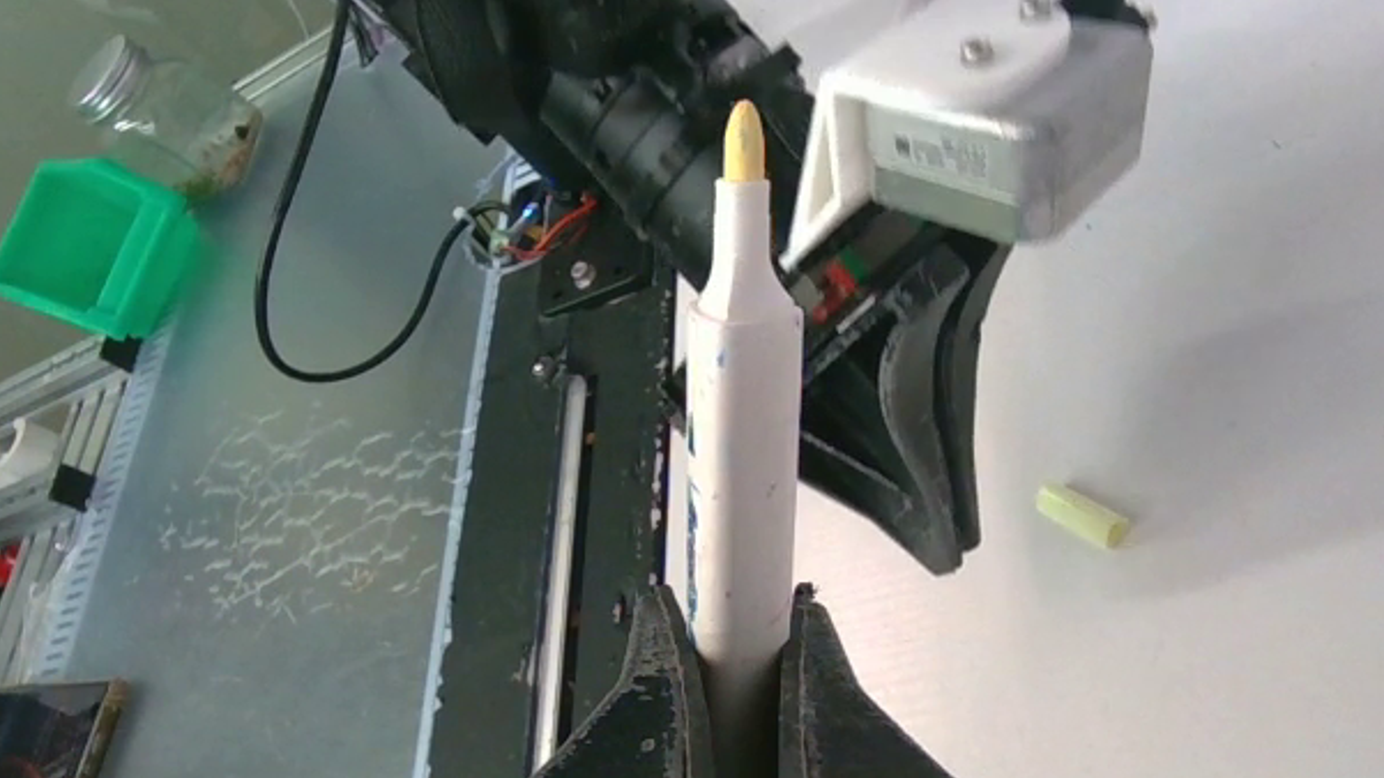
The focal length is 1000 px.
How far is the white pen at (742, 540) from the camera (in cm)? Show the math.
Actual size ~ 1.2 cm
Edges: (687, 540), (793, 540)
Size in pixels = 793 - 687 = 106 px
Distance = focal length * actual size / size in pixels = 1000 * 1.2 / 106 = 11.3 cm
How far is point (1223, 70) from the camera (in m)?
0.396
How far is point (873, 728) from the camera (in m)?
0.096
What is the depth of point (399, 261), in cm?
63.8
